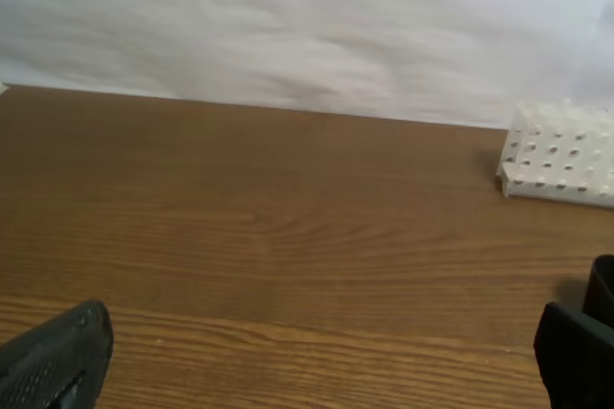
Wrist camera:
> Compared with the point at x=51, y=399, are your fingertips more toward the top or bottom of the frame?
Top.
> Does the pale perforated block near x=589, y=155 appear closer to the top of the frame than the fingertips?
Yes.
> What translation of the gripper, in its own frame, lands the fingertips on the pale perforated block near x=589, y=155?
Right by 9.9 inches, down by 4.4 inches, forward by 13.7 inches.
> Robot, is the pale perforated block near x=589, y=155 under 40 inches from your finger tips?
Yes.
